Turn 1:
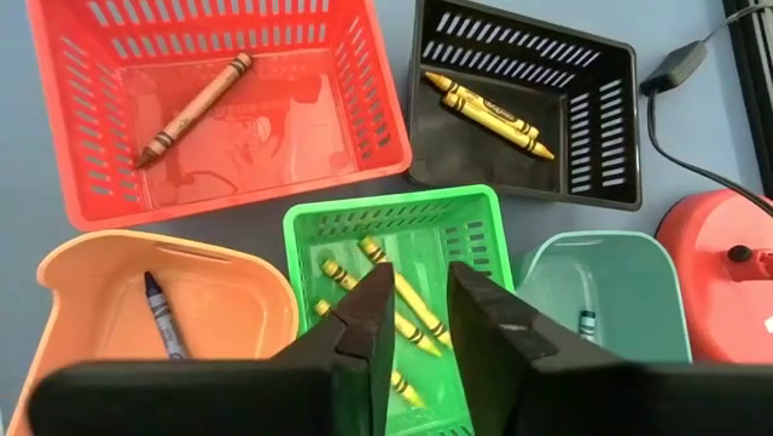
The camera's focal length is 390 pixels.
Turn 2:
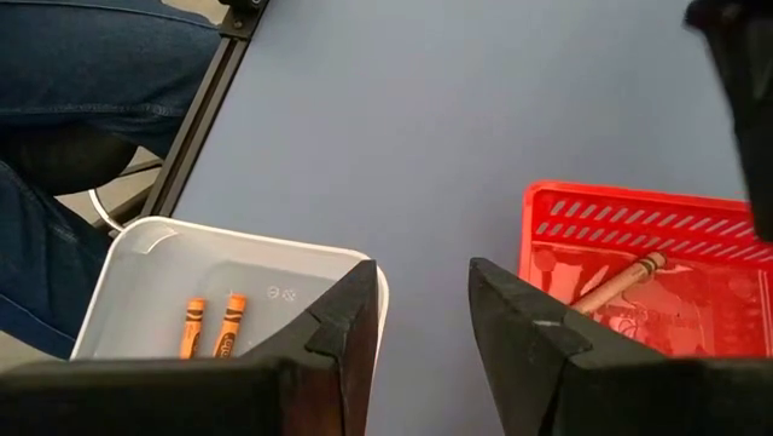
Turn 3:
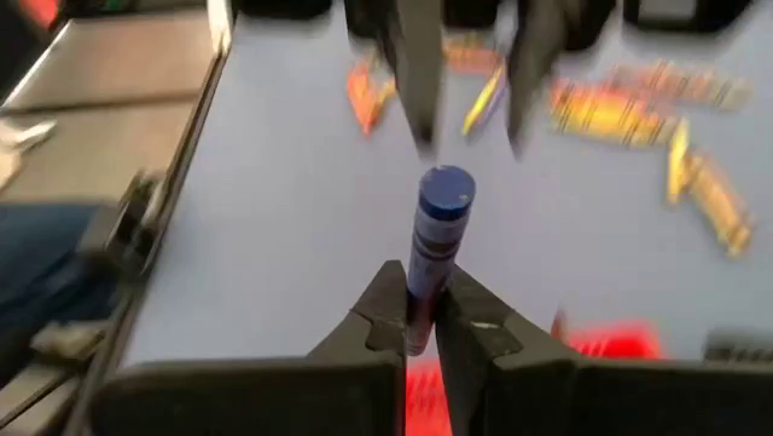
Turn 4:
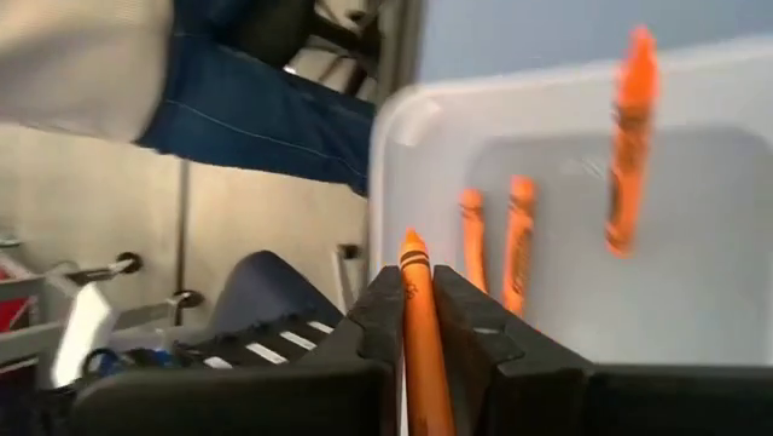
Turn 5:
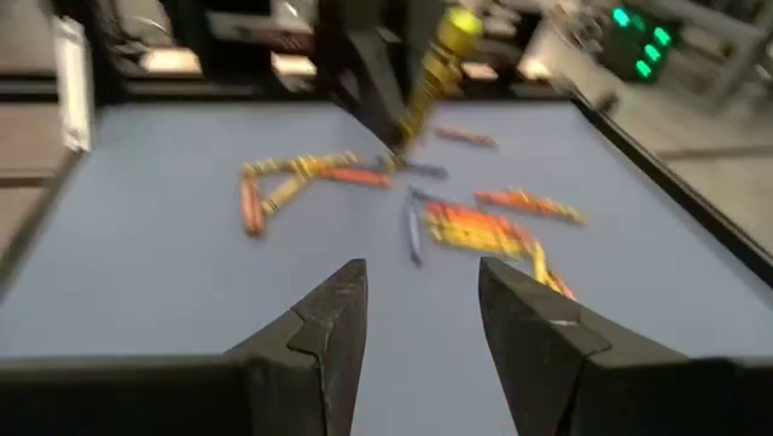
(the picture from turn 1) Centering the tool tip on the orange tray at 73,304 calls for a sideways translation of 15 centimetres to the left.
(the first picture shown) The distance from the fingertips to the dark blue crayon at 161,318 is 16 centimetres.
